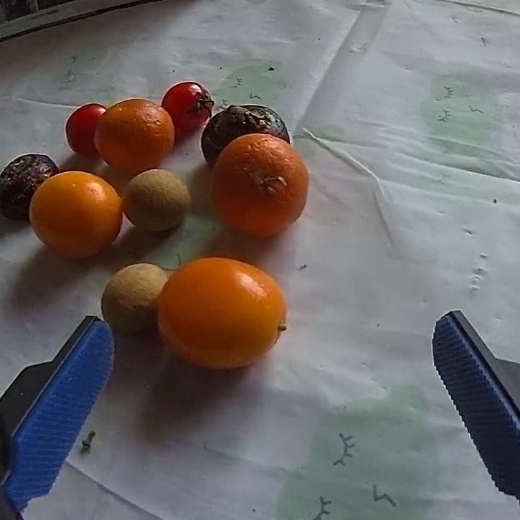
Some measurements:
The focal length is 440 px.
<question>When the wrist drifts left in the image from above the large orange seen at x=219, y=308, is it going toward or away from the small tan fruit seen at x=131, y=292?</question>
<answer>Toward</answer>
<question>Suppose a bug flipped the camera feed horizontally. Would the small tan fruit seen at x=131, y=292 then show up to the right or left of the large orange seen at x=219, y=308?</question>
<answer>Right</answer>
